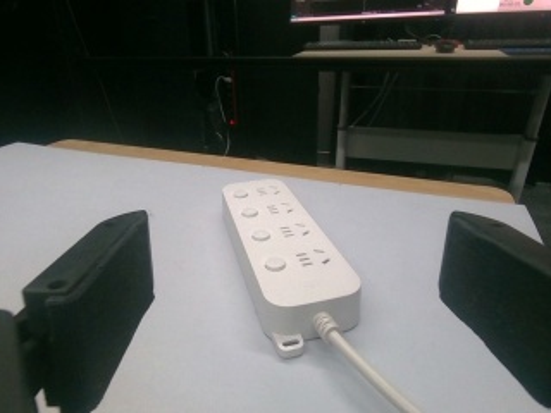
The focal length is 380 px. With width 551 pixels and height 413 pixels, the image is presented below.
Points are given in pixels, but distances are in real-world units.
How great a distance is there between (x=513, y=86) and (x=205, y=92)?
1.57 m

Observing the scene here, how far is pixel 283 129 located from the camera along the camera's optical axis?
235.5 centimetres

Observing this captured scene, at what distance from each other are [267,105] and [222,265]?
6.941ft

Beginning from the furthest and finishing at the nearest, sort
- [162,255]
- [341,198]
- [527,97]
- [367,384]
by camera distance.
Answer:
[527,97] > [341,198] > [162,255] > [367,384]

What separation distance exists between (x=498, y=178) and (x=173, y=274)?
229.1 centimetres

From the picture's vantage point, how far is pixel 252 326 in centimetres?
25.9

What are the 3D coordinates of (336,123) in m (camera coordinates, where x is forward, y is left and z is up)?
(2.180, -0.349, 0.482)

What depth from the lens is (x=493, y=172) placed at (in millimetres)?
2177

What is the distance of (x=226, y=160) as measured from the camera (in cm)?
61.2

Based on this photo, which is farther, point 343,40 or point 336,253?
point 343,40

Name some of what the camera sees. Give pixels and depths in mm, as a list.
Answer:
- power strip [286, 253]: 287 mm

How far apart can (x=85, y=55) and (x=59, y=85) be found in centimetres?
15.2

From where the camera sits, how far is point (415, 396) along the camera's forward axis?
21.2 cm

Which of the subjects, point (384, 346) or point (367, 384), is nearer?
point (367, 384)

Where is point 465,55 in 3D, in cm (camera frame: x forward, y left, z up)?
(111.5, -55.2, 43.9)

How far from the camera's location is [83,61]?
1388 millimetres

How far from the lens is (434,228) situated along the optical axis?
0.39m

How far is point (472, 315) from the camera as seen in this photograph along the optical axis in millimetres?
90
